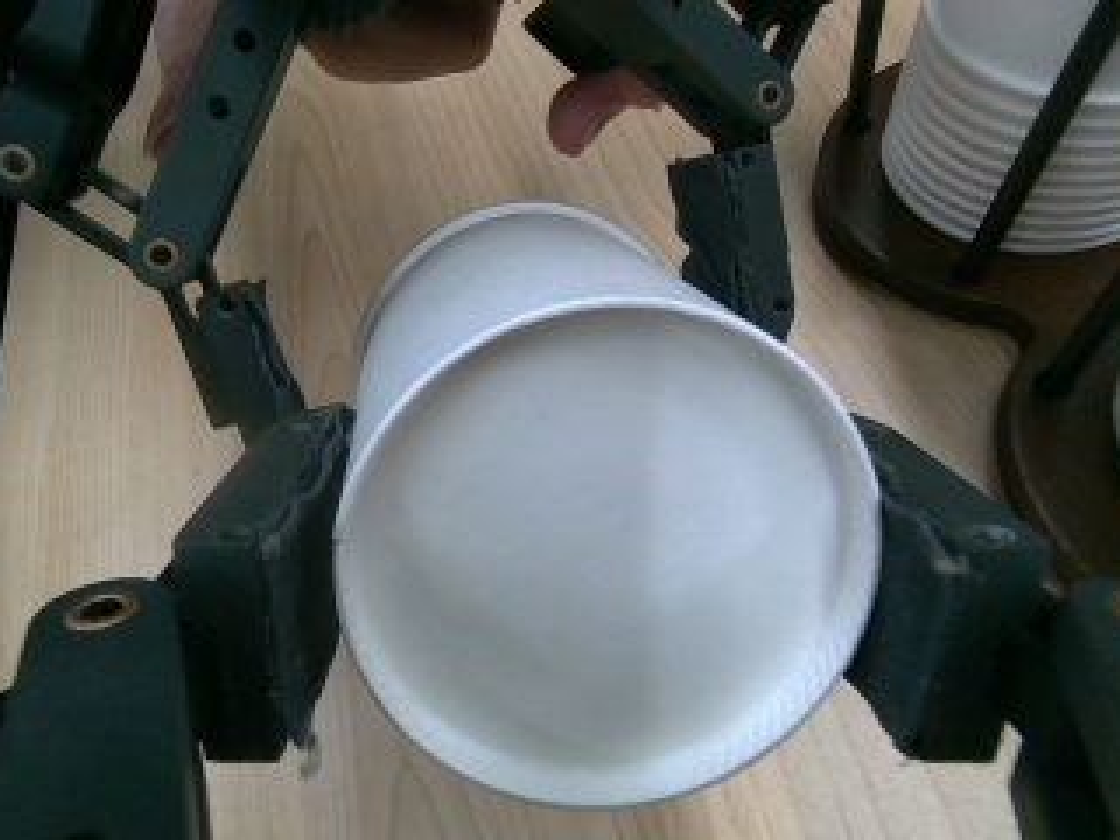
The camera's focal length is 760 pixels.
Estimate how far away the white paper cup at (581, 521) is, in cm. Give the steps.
Real span ≈ 5.2 cm
Edge pixels: (423, 744), (728, 316)
Span in the image = √((728 − 423)² + (744 − 316)²) = 526 px
Depth = focal length × real span ÷ span in the image = 760 × 5.2 ÷ 526 = 7.5 cm
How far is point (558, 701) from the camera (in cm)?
8.1
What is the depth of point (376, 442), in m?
0.07
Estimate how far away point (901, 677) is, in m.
0.08
